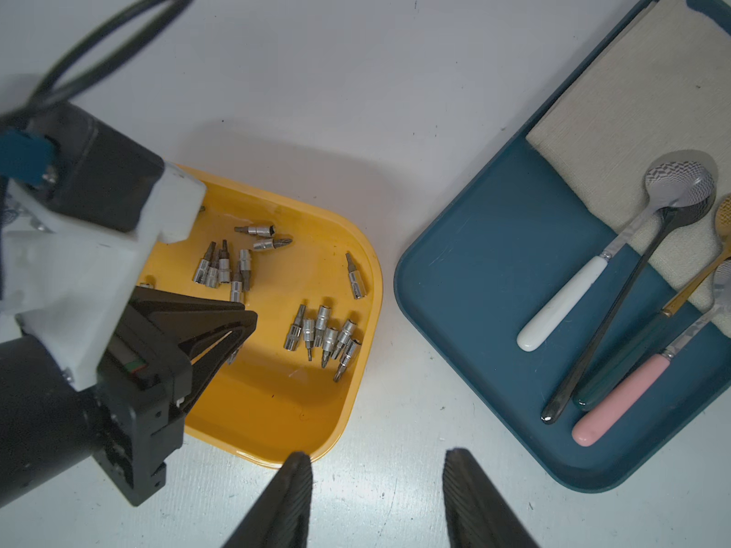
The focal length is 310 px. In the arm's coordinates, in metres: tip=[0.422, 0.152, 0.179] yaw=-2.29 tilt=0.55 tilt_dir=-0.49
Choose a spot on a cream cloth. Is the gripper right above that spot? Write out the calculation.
Cream cloth: at (657, 94)
Spot straight below the gripper: (379, 360)
Gap right in the image ≈ 0.201 m
Gap up in the image ≈ 0.188 m
Image right, in the arm's axes = (cos(yaw), sin(yaw)) = (cos(-2.29), sin(-2.29)) = (-0.659, -0.752)
Image up, in the arm's axes = (-sin(yaw), cos(yaw)) = (0.752, -0.659)
Move = gap right × image right + gap up × image up = 0.201 × (-0.659, -0.752) + 0.188 × (0.752, -0.659) = (0.009, -0.275) m
New position = tip + move = (0.422, 0.152) + (0.009, -0.275) = (0.431, -0.123) m
Distance to move = √(0.009² + (-0.275)²) = 0.275 m
Lined up (within 0.02 m)? 0.275 ≥ 0.02, so no
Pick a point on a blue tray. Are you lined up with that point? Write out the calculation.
Blue tray: at (490, 265)
Spot straight below the gripper: (379, 360)
Gap right in the image ≈ 0.089 m
Gap up in the image ≈ 0.074 m
Image right, in the arm's axes = (cos(yaw), sin(yaw)) = (cos(-2.29), sin(-2.29)) = (-0.659, -0.752)
Image up, in the arm's axes = (-sin(yaw), cos(yaw)) = (0.752, -0.659)
Move = gap right × image right + gap up × image up = 0.089 × (-0.659, -0.752) + 0.074 × (0.752, -0.659) = (-0.003, -0.116) m
New position = tip + move = (0.422, 0.152) + (-0.003, -0.116) = (0.419, 0.036) m
Distance to move = √((-0.003)² + (-0.116)²) = 0.116 m
Lined up (within 0.02 m)? 0.116 ≥ 0.02, so no
